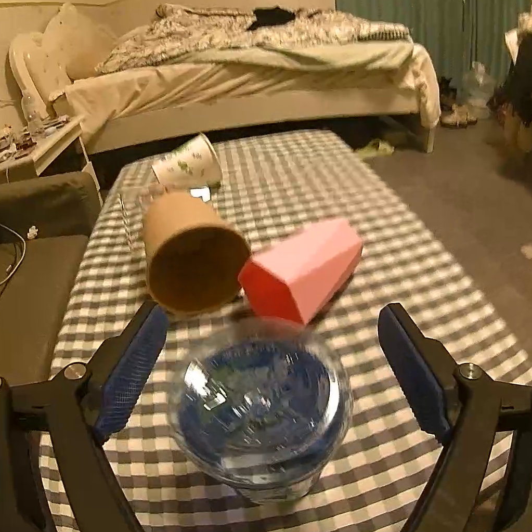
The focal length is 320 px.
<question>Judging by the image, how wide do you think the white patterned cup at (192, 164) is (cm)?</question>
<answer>7.7 cm.</answer>
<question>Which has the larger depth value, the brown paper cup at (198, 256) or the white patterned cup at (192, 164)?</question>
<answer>The white patterned cup.</answer>
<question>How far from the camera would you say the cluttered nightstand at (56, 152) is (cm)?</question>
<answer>100.7 cm.</answer>
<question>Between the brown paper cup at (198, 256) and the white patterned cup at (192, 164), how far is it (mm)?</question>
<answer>151 mm.</answer>
